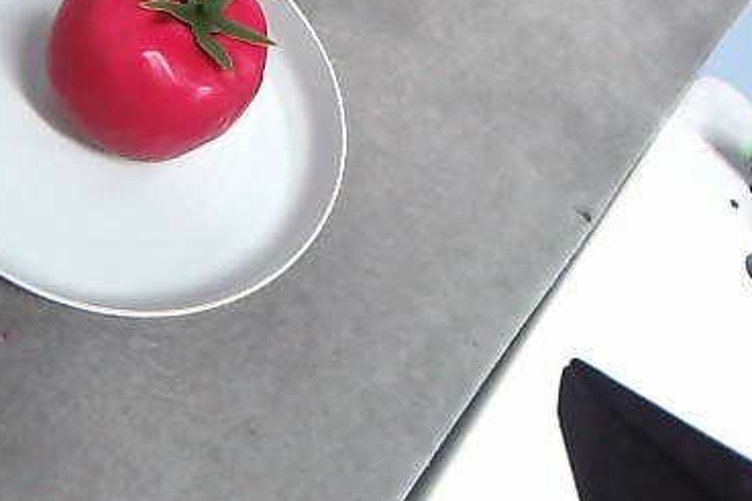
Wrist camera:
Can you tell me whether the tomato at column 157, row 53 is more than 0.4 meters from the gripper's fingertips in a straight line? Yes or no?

No

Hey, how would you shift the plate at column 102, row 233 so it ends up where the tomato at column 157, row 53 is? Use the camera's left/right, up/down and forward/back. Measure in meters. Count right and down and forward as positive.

[+0.024, -0.065, -0.026]

